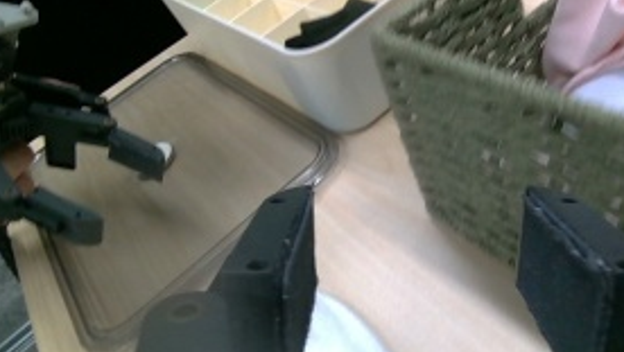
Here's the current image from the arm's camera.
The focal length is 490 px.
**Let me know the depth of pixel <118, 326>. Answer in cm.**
30.8

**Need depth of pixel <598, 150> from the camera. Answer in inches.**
5.2

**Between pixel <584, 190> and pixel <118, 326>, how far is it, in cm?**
27.2

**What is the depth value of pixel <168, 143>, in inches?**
16.8

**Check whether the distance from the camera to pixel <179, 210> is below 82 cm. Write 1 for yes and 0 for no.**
1

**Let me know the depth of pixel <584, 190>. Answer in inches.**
5.9

